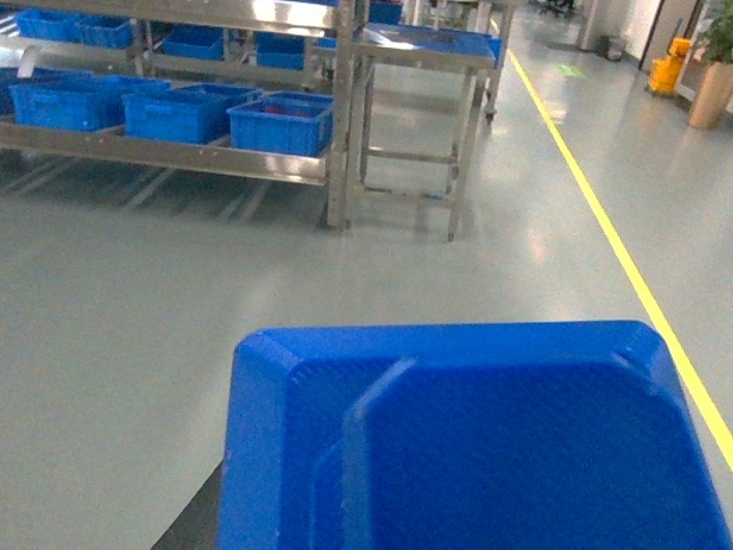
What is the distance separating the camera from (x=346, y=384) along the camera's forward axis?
6.7cm

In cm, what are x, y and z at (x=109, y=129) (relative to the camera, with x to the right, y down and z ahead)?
(-104.4, -59.3, 233.8)

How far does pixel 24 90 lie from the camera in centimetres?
222.2

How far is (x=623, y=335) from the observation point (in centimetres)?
6.5

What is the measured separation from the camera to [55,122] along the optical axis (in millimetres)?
2269

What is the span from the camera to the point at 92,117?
2281mm

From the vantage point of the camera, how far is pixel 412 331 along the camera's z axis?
67mm

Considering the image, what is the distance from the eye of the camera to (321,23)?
199.8cm

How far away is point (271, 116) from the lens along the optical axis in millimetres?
2197

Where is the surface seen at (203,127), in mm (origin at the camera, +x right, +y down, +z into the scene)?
(-661, -595, 2330)

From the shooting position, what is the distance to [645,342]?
2.54 inches

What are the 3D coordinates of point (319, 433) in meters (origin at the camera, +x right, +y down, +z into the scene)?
(-0.006, 0.019, 0.065)
